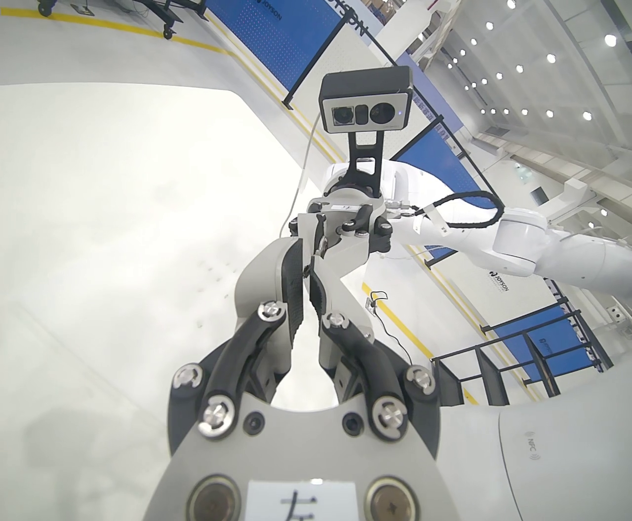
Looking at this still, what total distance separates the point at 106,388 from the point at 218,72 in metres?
2.839

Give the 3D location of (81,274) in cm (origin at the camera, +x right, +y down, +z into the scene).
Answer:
(-21.5, 1.2, 21.4)

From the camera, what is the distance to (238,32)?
2629 millimetres

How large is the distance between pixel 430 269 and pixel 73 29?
14.353 ft

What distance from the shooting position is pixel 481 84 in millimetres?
5392

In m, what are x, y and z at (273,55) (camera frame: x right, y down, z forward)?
(-0.396, -2.408, 2.657)

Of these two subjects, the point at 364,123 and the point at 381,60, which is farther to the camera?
the point at 381,60

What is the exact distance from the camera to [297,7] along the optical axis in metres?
2.323

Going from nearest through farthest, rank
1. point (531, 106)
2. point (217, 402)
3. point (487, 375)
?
point (217, 402) → point (487, 375) → point (531, 106)

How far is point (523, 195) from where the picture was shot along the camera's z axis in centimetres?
474.5

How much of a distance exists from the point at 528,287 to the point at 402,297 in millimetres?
2348

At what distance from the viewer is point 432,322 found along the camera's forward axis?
2.702 metres

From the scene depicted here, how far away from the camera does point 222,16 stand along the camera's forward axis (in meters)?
2.576

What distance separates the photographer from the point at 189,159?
37.9 centimetres

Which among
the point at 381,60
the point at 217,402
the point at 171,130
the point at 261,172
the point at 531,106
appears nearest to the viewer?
the point at 217,402

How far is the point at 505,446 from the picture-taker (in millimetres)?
317

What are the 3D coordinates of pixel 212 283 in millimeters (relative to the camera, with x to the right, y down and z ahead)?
(-124, 29, 308)

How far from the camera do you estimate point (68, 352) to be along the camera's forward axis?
18.3 cm

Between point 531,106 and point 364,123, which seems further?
point 531,106

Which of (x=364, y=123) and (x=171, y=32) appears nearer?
(x=364, y=123)

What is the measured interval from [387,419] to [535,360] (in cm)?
233.5

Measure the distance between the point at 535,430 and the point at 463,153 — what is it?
3.118 metres

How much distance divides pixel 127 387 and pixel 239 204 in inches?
11.93
